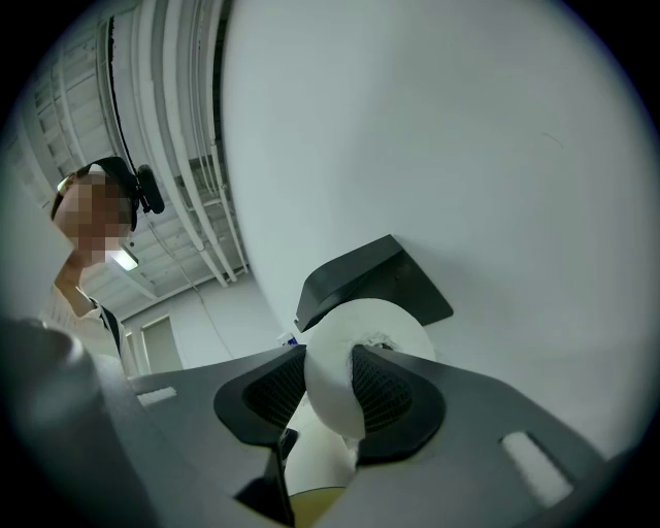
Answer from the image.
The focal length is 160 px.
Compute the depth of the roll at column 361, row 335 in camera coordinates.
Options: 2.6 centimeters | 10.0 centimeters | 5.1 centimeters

10.0 centimeters

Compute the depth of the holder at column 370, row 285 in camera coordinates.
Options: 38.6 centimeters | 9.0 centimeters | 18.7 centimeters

18.7 centimeters

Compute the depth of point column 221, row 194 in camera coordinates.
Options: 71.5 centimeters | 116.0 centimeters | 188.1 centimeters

116.0 centimeters

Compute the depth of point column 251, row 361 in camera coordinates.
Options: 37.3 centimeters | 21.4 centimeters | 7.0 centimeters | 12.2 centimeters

7.0 centimeters

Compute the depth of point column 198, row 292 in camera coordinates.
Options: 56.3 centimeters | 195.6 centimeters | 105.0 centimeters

195.6 centimeters

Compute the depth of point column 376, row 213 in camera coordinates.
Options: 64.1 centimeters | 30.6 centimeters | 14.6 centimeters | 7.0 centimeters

14.6 centimeters

